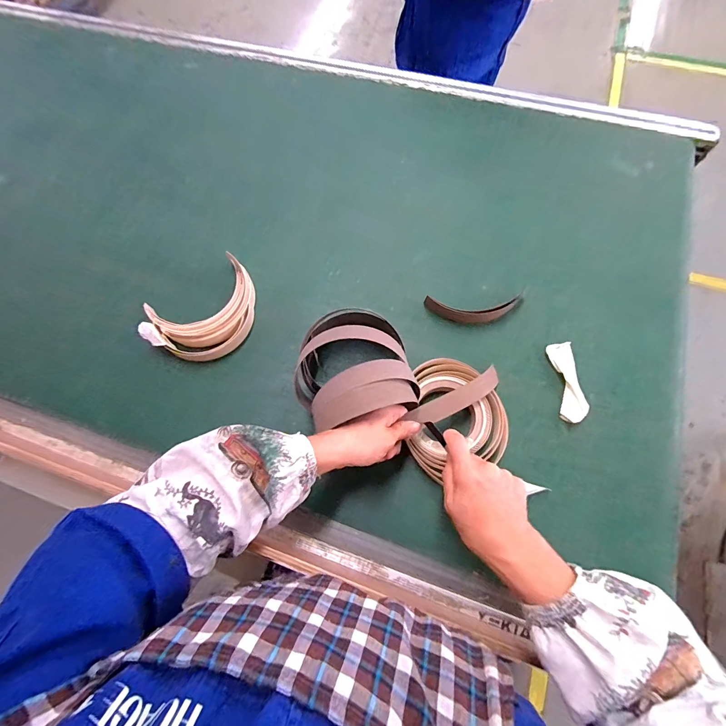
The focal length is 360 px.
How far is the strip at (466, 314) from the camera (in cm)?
52.6
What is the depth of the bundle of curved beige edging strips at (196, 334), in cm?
54.6
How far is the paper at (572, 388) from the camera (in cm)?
48.5
